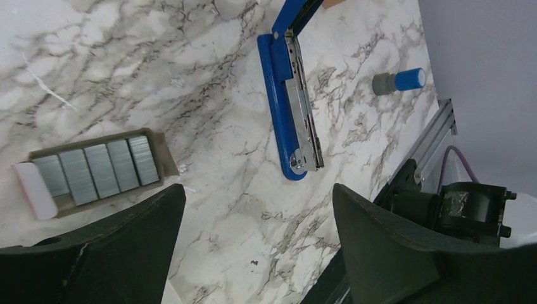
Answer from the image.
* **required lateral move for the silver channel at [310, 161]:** right
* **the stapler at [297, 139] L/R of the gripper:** right
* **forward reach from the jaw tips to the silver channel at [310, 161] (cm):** 9.0
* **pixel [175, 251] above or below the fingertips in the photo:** below
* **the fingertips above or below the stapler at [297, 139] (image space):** below
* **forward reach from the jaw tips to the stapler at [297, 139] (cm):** 11.9
